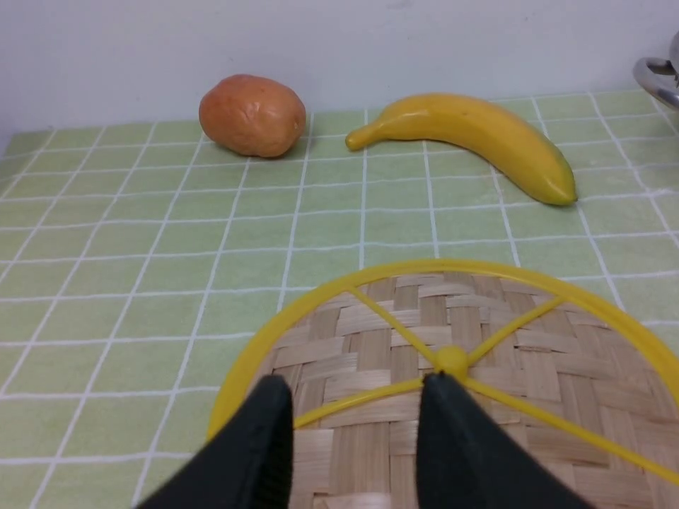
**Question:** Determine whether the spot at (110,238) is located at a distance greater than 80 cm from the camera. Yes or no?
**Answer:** No

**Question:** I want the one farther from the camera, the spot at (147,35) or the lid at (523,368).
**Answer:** The spot at (147,35)

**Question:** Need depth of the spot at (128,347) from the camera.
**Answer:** 35.6 cm

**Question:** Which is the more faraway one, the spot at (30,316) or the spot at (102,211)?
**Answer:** The spot at (102,211)

